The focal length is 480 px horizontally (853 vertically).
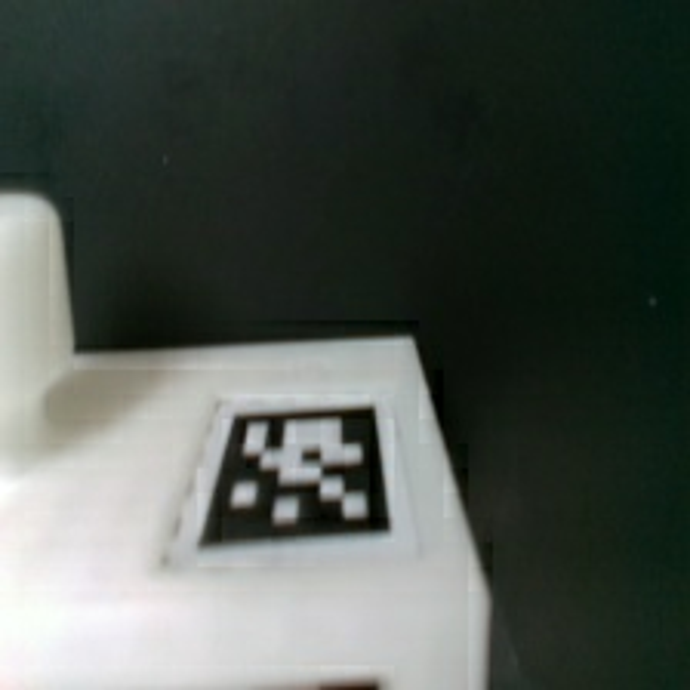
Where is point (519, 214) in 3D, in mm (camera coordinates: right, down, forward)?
(29, -12, 83)

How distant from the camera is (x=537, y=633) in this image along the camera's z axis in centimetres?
9.7

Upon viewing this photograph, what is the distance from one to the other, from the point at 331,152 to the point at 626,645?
80 millimetres

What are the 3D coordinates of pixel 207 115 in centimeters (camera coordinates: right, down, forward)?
(-2.3, -2.0, 7.9)

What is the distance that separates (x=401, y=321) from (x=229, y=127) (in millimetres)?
34

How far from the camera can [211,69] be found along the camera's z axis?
7.8cm

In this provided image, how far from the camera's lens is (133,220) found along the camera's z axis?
81mm

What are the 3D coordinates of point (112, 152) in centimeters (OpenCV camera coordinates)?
(-3.9, -1.7, 7.9)

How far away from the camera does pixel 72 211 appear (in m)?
0.081

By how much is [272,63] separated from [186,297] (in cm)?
2.7

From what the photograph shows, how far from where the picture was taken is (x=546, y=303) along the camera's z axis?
0.086 meters

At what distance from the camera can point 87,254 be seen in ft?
0.269

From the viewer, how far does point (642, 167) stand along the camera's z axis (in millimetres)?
82

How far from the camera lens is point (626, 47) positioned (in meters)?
0.079

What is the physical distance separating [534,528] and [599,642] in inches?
0.82

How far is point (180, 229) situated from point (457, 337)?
0.049 meters

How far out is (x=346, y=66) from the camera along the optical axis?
0.257ft

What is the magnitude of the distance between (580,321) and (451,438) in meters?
0.025
